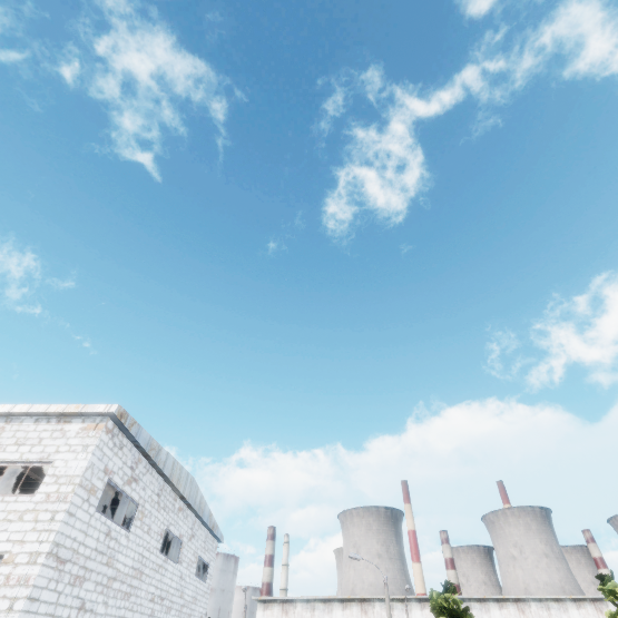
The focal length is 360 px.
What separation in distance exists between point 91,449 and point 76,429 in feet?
3.58

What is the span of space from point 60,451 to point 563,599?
5509 cm

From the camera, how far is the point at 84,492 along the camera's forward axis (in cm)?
1126

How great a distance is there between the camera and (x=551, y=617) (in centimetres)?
3783

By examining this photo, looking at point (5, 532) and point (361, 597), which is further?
point (361, 597)

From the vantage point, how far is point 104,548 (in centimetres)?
1220

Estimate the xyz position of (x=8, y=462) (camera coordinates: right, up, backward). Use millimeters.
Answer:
(-9573, -5015, -11651)

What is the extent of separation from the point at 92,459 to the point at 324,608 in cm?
4149

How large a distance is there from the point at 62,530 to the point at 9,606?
177cm

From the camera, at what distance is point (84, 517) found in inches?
442

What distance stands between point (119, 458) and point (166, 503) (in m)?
5.48

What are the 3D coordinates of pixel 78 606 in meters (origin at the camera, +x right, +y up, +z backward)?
(-7.02, -9.20, -10.88)

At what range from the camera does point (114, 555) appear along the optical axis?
12.8m

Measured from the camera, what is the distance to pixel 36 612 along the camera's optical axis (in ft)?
30.5

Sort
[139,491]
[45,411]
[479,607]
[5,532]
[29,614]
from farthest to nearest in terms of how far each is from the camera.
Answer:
[479,607]
[139,491]
[45,411]
[5,532]
[29,614]

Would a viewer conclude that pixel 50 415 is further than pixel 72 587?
Yes

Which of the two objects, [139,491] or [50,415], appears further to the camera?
[139,491]

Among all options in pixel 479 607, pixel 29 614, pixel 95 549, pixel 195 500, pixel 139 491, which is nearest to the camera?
pixel 29 614

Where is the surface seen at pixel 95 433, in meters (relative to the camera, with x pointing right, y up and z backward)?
(-7.15, -4.30, -12.16)

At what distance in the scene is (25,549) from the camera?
9.79 meters

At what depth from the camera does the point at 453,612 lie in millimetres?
25489

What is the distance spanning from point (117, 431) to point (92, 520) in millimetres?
2831

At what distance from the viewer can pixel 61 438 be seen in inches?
476
